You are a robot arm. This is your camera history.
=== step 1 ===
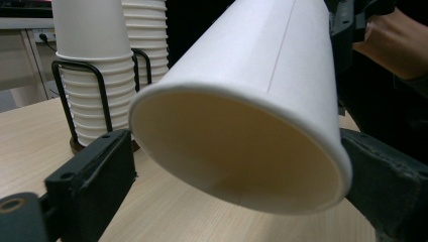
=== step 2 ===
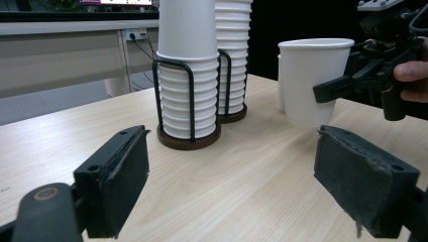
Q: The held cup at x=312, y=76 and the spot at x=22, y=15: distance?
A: roughly 128.0 cm
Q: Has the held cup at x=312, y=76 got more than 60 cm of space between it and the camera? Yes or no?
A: no
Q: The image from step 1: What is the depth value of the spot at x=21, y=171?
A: roughly 25.5 cm
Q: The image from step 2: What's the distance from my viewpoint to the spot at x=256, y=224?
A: roughly 21.3 cm
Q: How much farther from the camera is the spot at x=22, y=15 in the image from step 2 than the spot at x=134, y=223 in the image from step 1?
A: 77.2 cm
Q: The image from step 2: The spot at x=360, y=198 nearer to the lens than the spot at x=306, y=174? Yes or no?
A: yes
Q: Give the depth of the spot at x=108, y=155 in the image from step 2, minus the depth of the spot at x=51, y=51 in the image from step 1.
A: -101.3 cm
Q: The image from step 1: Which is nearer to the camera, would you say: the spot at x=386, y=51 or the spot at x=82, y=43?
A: the spot at x=386, y=51
